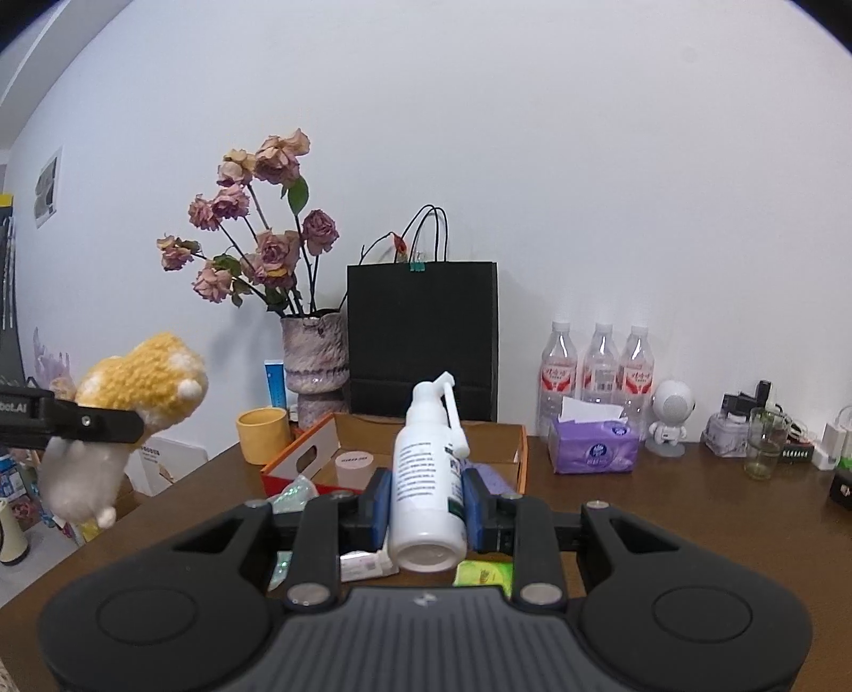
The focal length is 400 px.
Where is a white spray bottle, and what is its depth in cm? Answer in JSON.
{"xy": [427, 539], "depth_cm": 11.0}
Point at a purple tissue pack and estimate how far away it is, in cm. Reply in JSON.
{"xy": [581, 447], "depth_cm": 57.0}
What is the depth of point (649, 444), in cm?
64.8
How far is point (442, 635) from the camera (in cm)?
4.7
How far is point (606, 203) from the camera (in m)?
0.602
